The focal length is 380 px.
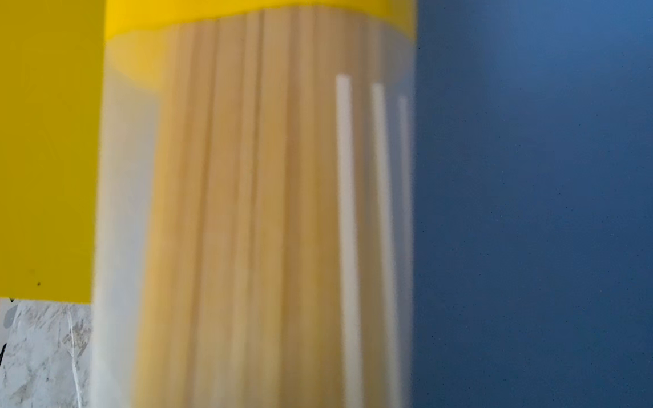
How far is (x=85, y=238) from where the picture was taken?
155 mm

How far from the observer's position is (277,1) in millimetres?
58

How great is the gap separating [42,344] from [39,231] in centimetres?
40.5

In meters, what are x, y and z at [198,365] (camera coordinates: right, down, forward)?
(-0.016, 0.019, 0.048)

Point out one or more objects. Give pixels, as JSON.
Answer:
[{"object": "yellow spaghetti pack", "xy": [253, 186]}]

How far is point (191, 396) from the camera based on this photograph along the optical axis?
47 millimetres

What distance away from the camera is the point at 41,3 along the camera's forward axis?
0.128m

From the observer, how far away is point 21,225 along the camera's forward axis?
0.435 feet

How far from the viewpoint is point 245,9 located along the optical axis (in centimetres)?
5.7

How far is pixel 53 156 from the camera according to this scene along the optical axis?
140 millimetres

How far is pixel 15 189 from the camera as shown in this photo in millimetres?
129

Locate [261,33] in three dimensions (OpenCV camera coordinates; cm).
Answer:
(-1.0, -2.4, 5.6)
